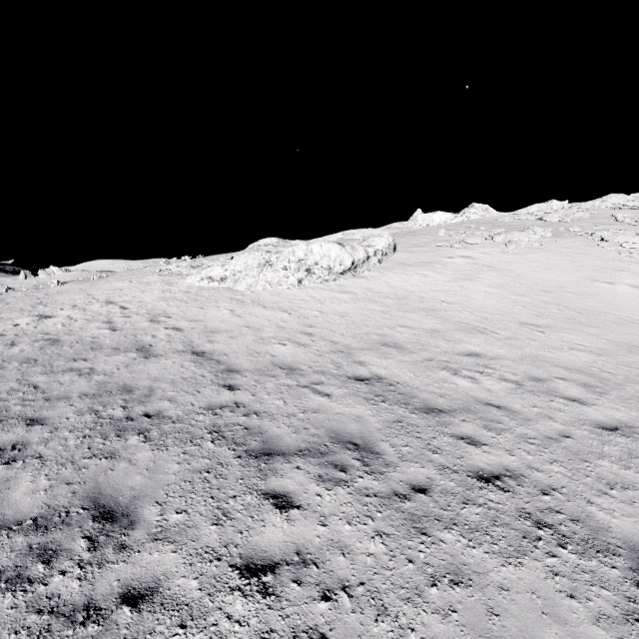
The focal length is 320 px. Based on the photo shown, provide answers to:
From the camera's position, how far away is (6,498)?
15.7ft

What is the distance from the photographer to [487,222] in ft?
112

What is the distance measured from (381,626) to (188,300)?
58.3 feet

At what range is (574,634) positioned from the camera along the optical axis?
3412mm

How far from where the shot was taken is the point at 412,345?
11.7 meters

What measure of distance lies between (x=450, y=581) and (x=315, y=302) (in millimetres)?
14097

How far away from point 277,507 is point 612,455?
22.2ft

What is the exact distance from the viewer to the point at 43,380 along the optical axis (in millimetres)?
8922

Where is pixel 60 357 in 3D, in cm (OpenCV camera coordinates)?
(-868, 129, 1070)

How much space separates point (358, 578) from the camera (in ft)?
12.7

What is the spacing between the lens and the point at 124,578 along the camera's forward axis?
3734 millimetres

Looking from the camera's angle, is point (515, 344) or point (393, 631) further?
point (515, 344)

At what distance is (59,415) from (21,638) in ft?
16.2

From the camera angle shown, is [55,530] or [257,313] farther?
[257,313]

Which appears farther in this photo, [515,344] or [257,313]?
[257,313]

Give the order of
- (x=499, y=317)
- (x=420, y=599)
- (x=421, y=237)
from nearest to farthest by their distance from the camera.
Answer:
(x=420, y=599)
(x=499, y=317)
(x=421, y=237)

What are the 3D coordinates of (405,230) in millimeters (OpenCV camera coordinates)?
(9697, -10034, 35875)

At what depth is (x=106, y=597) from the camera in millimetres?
3535

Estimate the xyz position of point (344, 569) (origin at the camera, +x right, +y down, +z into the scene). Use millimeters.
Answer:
(315, 3099, 3959)

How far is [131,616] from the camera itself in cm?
338

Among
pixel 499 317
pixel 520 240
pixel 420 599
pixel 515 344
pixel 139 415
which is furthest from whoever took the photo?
pixel 520 240

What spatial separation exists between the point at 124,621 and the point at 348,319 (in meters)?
12.0

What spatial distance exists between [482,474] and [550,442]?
2257 millimetres
